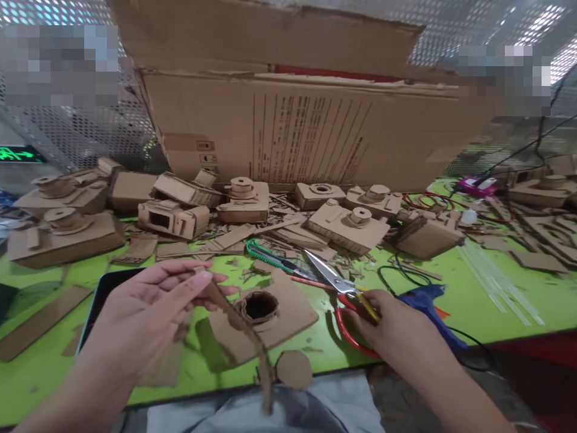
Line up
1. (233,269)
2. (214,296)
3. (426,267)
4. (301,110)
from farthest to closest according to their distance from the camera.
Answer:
(426,267) > (301,110) > (233,269) > (214,296)

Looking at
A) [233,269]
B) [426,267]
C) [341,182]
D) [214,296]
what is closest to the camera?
[214,296]

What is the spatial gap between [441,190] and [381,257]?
0.50 metres

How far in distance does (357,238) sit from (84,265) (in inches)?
20.32

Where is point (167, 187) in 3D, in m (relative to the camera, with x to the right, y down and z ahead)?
(-0.250, -0.078, 0.384)

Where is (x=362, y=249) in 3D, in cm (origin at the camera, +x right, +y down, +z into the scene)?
(15.0, 9.0, 41.1)

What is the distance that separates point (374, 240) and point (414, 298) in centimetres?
14.3

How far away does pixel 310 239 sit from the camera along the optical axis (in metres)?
0.43

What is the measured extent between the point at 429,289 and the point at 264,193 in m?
0.42

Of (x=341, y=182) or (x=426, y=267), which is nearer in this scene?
(x=426, y=267)

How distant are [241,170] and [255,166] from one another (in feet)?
0.12

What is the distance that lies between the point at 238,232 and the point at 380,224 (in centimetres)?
30.9

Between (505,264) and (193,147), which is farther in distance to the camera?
(505,264)

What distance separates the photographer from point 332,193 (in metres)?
0.51

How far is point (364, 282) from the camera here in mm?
389

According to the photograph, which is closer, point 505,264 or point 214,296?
point 214,296

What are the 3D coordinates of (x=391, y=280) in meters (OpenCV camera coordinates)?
(0.203, 0.168, 0.404)

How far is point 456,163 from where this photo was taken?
87.1cm

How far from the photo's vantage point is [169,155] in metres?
0.45

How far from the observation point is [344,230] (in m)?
0.42

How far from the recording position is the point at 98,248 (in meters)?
0.33

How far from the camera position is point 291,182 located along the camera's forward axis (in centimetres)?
55.1

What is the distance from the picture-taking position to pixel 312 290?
1.192 feet
